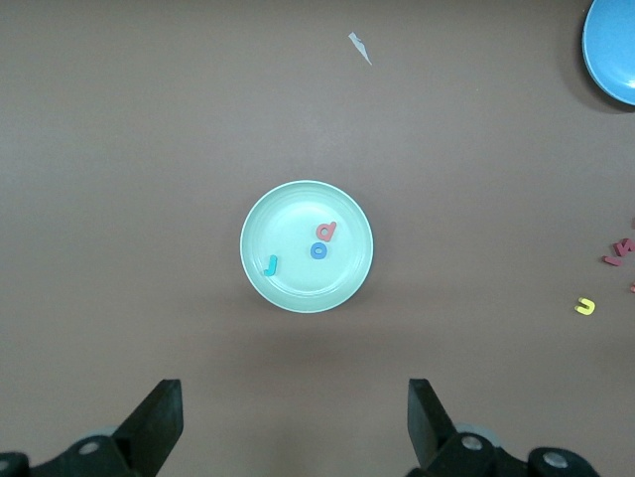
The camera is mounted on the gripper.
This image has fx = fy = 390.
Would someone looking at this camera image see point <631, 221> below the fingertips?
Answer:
no
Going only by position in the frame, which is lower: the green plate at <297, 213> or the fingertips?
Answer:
the fingertips
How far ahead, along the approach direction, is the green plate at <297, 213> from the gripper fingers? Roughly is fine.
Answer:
roughly 43 cm
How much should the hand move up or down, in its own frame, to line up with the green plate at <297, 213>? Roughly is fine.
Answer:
7 cm up
